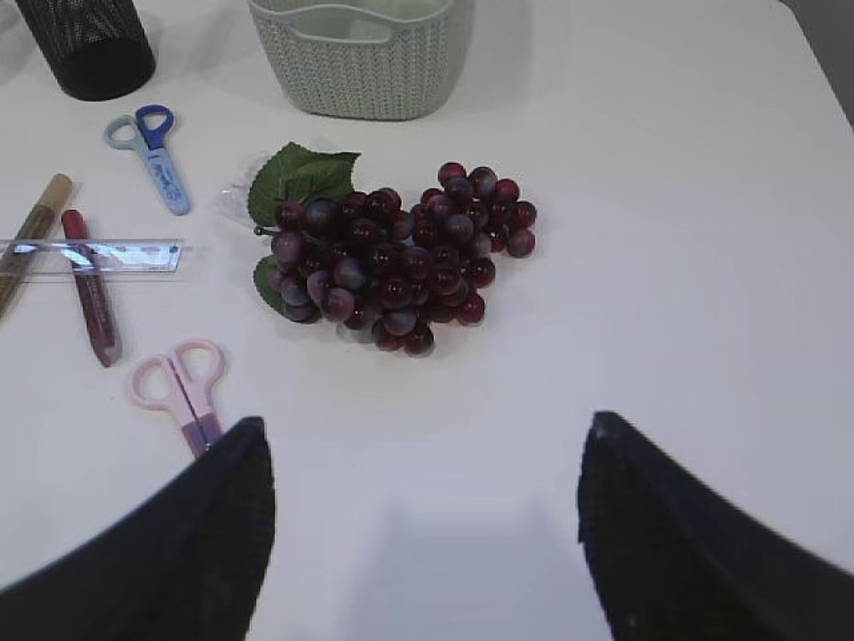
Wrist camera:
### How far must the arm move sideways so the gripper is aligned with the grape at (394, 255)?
Left by 1.1 cm

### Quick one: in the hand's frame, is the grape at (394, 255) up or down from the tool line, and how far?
Down by 5.3 cm

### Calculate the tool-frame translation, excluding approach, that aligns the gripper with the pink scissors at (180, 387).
Left by 13.3 cm; down by 12.8 cm

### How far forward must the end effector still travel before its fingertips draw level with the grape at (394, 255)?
22.8 cm

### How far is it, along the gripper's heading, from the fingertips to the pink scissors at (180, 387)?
22.0 cm

